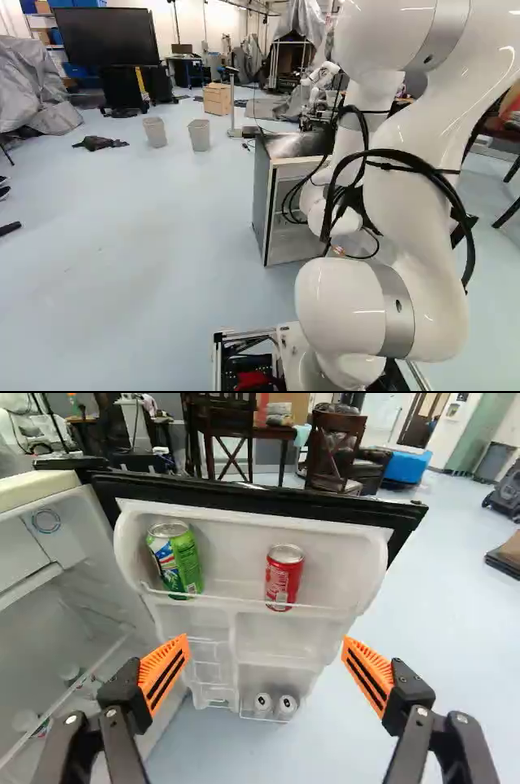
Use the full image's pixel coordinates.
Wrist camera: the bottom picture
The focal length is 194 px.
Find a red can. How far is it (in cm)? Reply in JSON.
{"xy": [283, 576], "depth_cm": 27.9}
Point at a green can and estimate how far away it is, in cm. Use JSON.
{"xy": [179, 558], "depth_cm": 27.5}
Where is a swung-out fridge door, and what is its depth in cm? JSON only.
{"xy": [280, 641], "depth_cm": 46.0}
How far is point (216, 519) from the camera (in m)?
0.277
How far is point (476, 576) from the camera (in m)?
1.650
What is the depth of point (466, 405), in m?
3.814
